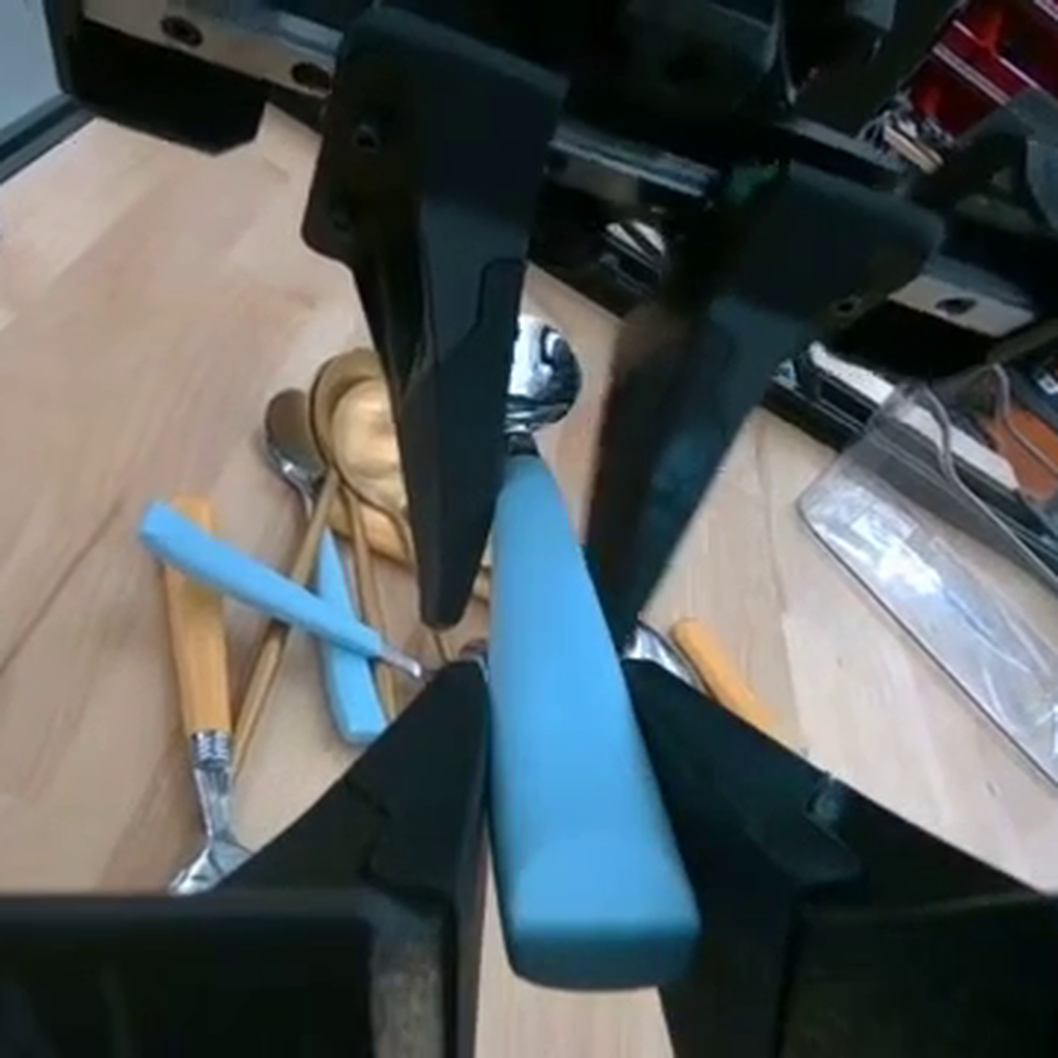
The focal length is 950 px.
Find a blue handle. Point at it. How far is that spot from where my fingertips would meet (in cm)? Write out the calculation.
Where the fingertips would meet: at (549, 694), depth: about 10.9 cm
Blue handle: at (192, 548), depth: about 28.9 cm
Forward = object depth - fingertip depth = 28.9 - 10.9 = 18.0 cm
Right of the fingertips: about -9.1 cm
Down from the fingertips: about -1.4 cm
Total distance = sqrt(forward^2 + right^2 + down^2) = sqrt(18.0^2 + (-9.1)^2 + (-1.4)^2) = 20.2 cm
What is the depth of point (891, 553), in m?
0.562
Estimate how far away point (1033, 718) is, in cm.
54.4
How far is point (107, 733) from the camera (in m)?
0.266
